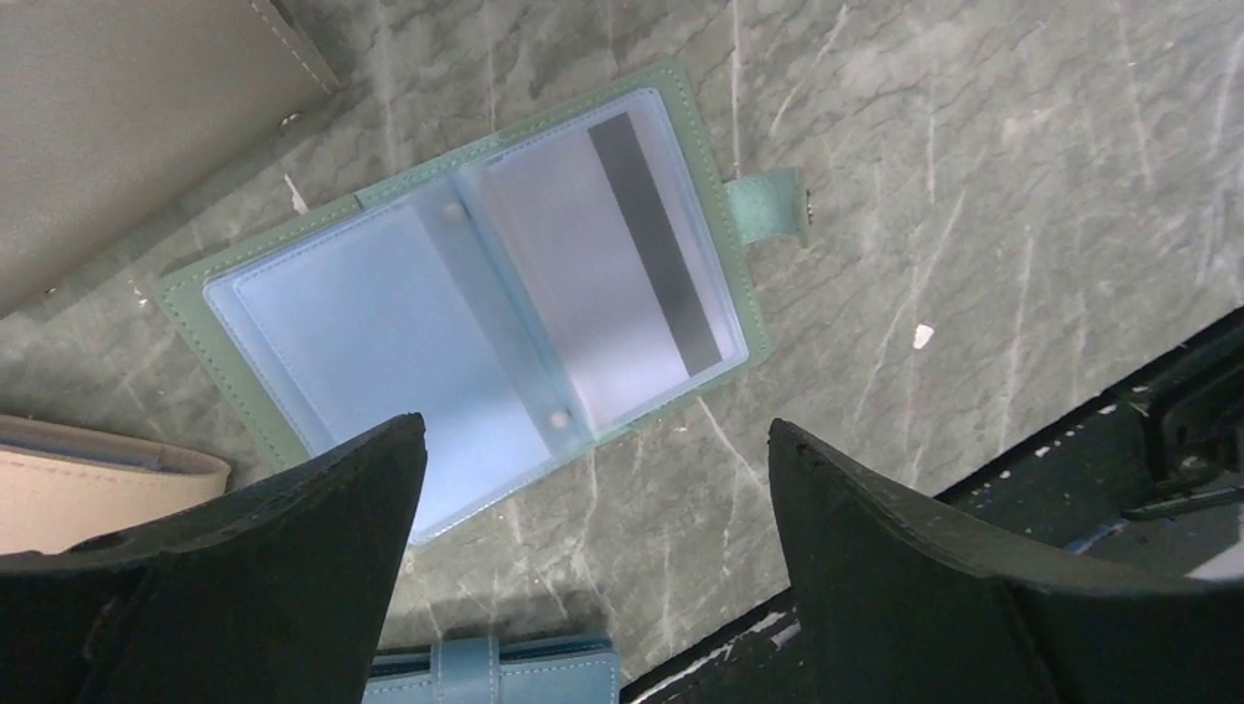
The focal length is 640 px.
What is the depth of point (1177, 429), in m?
0.287
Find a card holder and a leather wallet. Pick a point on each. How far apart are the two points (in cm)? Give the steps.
Card holder: pixel (506, 297), depth ≈ 18.7 cm
Leather wallet: pixel (153, 81), depth ≈ 14.2 cm
Offset across the image ≈ 8.5 cm
Depth offset = 18.7 - 14.2 = 4.5 cm
Straight-line distance = sqrt(offset across the image^2 + depth offset^2) = sqrt(8.5^2 + 4.5^2) = 9.6 cm
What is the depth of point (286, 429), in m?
0.187
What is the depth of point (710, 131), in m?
0.201
